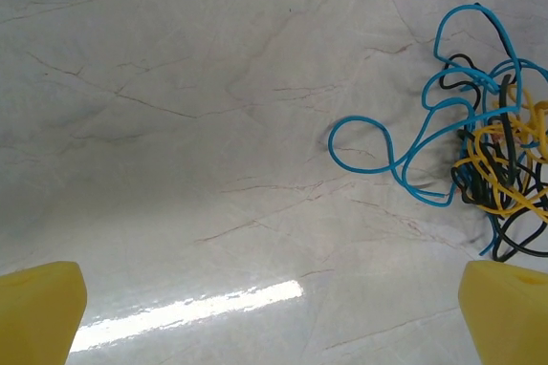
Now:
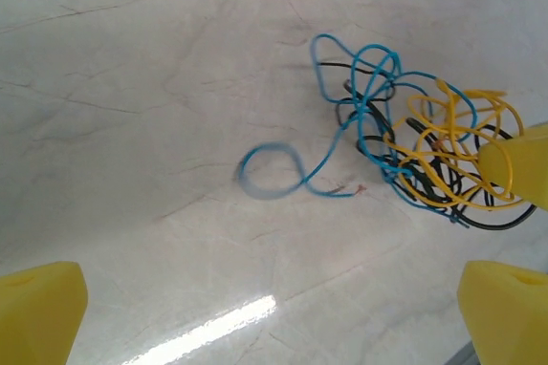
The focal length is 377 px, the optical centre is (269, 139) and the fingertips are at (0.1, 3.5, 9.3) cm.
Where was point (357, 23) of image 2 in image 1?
[470, 33]
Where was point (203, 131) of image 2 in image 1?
[265, 146]
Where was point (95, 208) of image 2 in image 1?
[132, 222]
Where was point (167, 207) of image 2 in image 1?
[213, 229]
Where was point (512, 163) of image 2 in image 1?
out of view
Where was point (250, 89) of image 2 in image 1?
[328, 102]
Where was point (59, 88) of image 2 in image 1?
[110, 80]
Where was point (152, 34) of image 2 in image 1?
[224, 25]
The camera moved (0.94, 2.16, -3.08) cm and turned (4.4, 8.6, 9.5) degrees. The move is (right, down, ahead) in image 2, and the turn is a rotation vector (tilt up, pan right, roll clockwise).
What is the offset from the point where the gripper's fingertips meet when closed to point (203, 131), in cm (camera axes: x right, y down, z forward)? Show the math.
Same point in image 1: (265, 146)
Lens distortion: small
Corrected for the turn = (265, 146) rotated by (-4.4, -8.6, -9.5) degrees = (212, 181)
Shift in y = 181 − 131 = 50 px
Pixels from centre = 181 − 139 = 42 px
Depth = (focal length × move down − pixels from centre × move ahead) / shift = (377 × 2.16 − 42 × (-3.08)) / 50 = (814.32 − (-129.36)) / 50 = 943.68 / 50 = 18.9 cm
Right of the camera = (x − centre x) × depth / focal length = (203 − 269) × 18.9 / 377 = -3.3 cm
Down from the camera = (y − centre y) × depth / focal length = (131 − 139) × 18.9 / 377 = -0.4 cm
Offset = (right, down, depth) − fingertips = (-3.3, -0.4, 18.9) − (0.1, 3.5, 9.3) = (-3.4, -3.9, 9.6) cm
Would the fingertips close on that exact spot? no
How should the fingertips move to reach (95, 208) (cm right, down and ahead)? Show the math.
Same point in image 1: (132, 222)
Lens distortion: small
Corrected for the turn = (132, 222) rotated by (-4.4, -8.6, -9.5) degrees = (80, 288)
Shift in y = 288 − 208 = 80 px
Pixels from centre = 288 − 139 = 149 px
Depth = (focal length × move down − pixels from centre × move ahead) / shift = (377 × 2.16 − 149 × (-3.08)) / 80 = (814.32 − (-458.92)) / 80 = 1273.24 / 80 = 15.9 cm
Right of the camera = (x − centre x) × depth / focal length = (95 − 269) × 15.9 / 377 = -7.3 cm
Down from the camera = (y − centre y) × depth / focal length = (208 − 139) × 15.9 / 377 = 2.9 cm
Offset = (right, down, depth) − fingertips = (-7.3, 2.9, 15.9) − (0.1, 3.5, 9.3) = (-7.4, -0.6, 6.6) cm
Would the fingertips close on that exact spot? no
